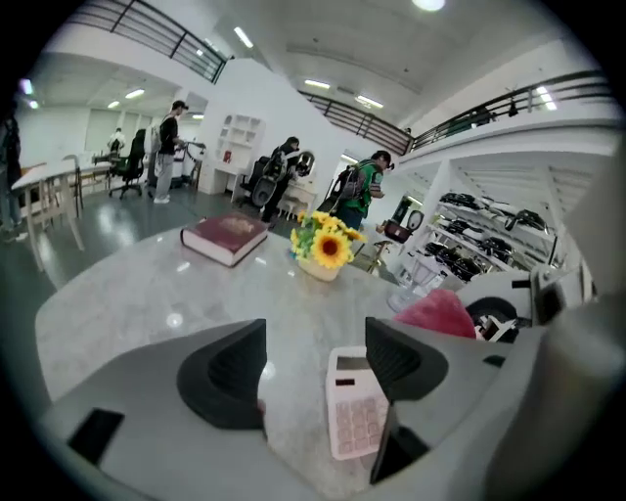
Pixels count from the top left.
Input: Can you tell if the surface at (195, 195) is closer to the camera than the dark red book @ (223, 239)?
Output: no
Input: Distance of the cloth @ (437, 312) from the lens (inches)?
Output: 3.5 in
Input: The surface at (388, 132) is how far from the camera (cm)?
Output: 378.3 cm
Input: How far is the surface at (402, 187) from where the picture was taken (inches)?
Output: 175.0 in
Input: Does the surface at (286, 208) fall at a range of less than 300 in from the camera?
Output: yes
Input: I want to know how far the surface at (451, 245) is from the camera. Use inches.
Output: 79.4 in
